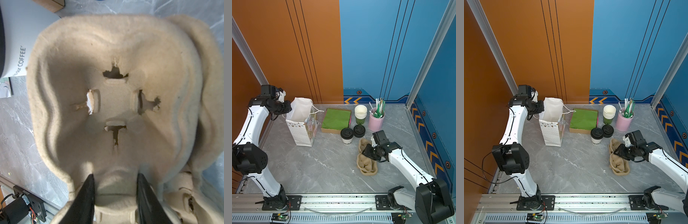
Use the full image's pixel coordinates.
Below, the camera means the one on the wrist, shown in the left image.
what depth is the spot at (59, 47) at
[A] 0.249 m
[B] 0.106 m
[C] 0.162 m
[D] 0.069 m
[D]

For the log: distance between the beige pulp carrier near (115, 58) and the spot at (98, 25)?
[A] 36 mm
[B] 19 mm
[B]

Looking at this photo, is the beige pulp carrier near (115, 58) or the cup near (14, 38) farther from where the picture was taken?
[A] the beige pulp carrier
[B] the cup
[B]

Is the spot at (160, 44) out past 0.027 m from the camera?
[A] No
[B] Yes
[B]

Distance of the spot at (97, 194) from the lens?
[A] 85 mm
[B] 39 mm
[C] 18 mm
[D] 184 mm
[A]

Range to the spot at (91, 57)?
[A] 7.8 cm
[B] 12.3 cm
[A]

